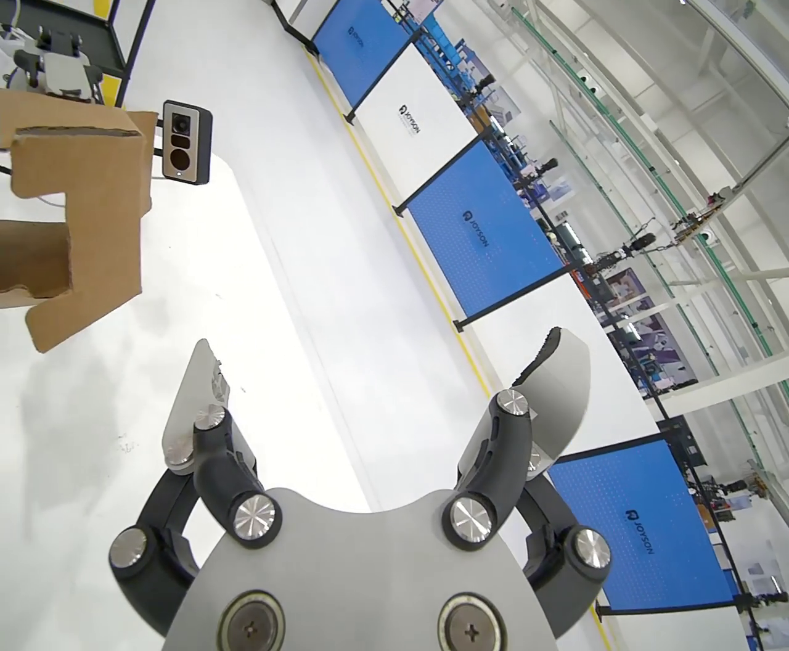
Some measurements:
the white wall sign at (412, 121) width (real) (m):
0.809
est. distance the white wall sign at (412, 121) to the small brown cardboard carton at (77, 270) (m):
3.182
camera-to-black metal rack distance (m):
1.094
nearest pick (the small brown cardboard carton, the white wall sign at (412, 121)):
small brown cardboard carton
